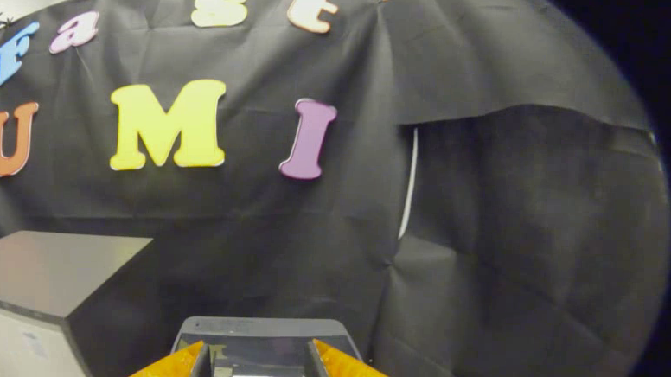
Between the box-like cabinet located at [36, 294] and pixel [480, 244], which is at greater depth?
Pixel [480, 244]
What's the z-distance of pixel [318, 162] from the camera in cm?
86.8 cm
which one closer to camera, pixel [313, 207] or pixel [462, 195]?
Pixel [462, 195]
What's the camera depth reading for pixel [364, 335] in cm?
86.1 cm
how far is it pixel [427, 86] to the box-like cabinet located at [36, 294]
Report lengths in cm.
100.5 cm
How far is pixel [318, 162] from pixel [438, 75] in cm?
50.4 cm
What distance is there between pixel [480, 244] and pixel [364, 335] in cm?
55.4 cm
how far is pixel [462, 195] from pixel [313, 207] in real life
Report lengths in cm.
45.5 cm
